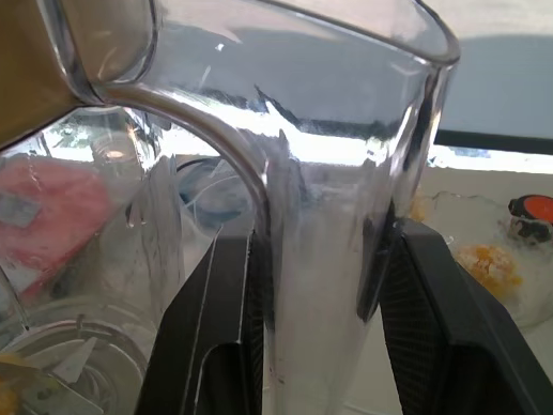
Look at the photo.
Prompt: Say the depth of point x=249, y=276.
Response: Roughly 71 mm from the viewpoint.

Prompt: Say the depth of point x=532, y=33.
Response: Roughly 608 mm from the viewpoint.

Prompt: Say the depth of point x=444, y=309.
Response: Roughly 65 mm from the viewpoint.

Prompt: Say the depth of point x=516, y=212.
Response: Roughly 465 mm from the viewpoint.

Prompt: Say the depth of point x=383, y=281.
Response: Roughly 82 mm from the viewpoint.

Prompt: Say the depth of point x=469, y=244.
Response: Roughly 434 mm from the viewpoint.

